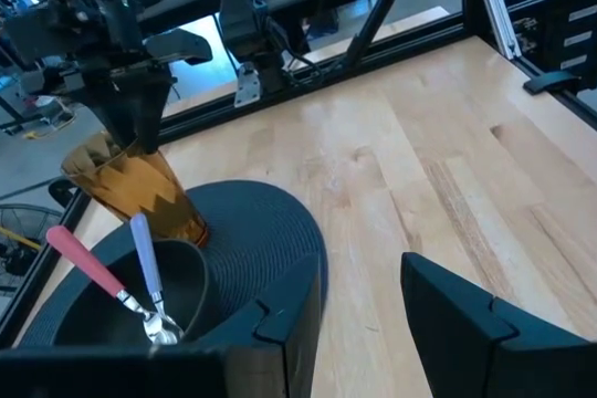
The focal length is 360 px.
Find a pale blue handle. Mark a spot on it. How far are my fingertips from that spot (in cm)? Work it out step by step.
Where the fingertips would meet: pixel (357, 265), depth ≈ 11.0 cm
Pale blue handle: pixel (138, 222), depth ≈ 34.8 cm
Ahead = object depth - fingertip depth = 34.8 - 11.0 = 23.8 cm
Right of the fingertips ≈ -19.1 cm
Down from the fingertips ≈ 0.0 cm
Total distance = √(ahead² + right² + down²) = √(23.8² + (-19.1)² + 0.0²) = 30.5 cm
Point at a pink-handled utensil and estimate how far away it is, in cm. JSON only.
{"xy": [62, 239], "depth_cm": 33.5}
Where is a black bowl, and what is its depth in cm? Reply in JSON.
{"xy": [98, 324], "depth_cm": 33.3}
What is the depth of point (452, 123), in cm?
45.9
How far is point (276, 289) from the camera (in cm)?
8.1
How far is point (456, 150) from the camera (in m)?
0.421
